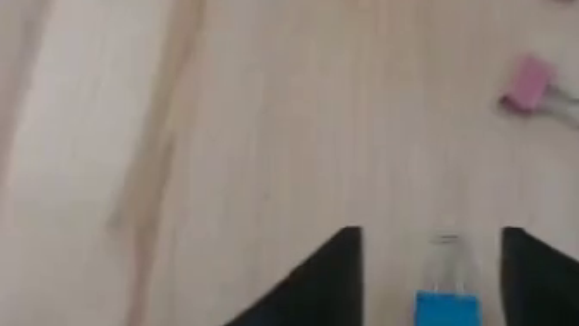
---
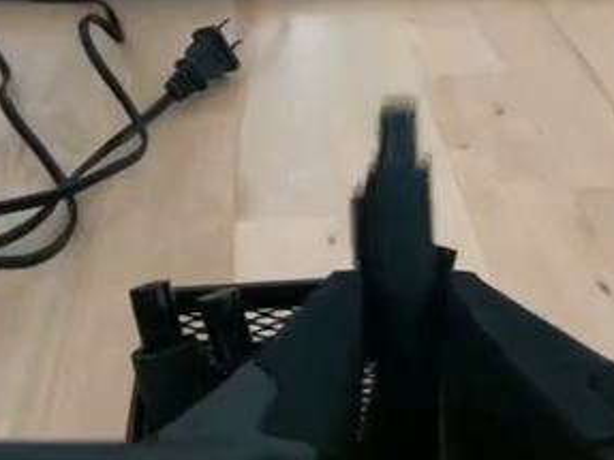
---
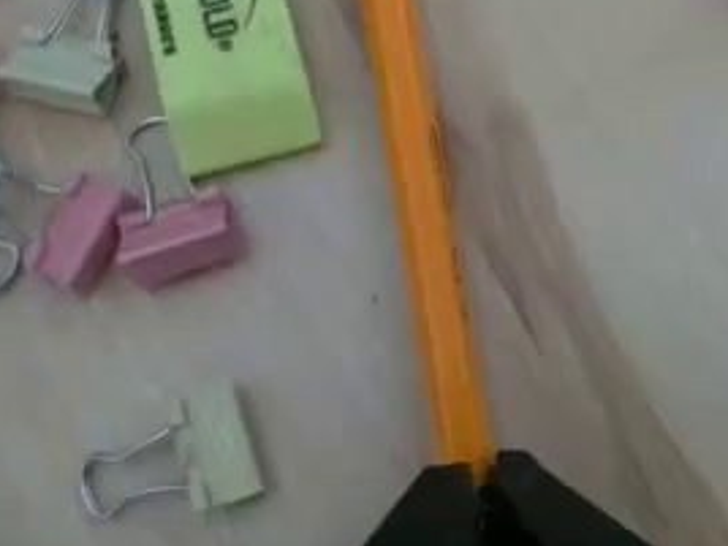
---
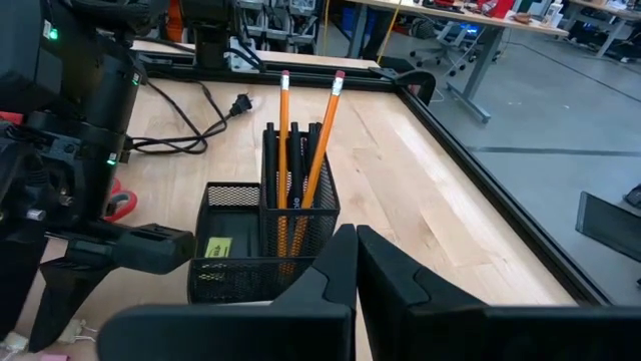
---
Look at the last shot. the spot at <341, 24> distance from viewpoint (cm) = 259.3
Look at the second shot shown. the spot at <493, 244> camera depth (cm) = 26.3
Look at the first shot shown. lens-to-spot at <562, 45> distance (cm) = 14.6
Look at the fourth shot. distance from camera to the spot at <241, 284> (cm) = 24.9
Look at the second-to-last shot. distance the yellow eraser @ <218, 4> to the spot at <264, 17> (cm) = 0.4
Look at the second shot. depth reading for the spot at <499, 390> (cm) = 8.0
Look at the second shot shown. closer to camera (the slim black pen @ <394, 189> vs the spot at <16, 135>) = slim black pen @ <394, 189>
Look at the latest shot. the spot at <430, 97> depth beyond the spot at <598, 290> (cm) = 38.7
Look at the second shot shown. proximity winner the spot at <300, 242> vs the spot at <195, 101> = spot at <300, 242>
